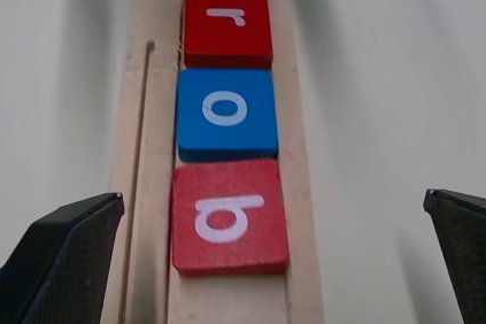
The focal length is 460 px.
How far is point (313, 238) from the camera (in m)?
0.124
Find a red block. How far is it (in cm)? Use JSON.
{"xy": [228, 218], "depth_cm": 11.4}
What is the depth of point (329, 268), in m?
0.127
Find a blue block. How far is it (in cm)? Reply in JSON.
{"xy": [228, 123], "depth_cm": 12.6}
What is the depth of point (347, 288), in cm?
12.4
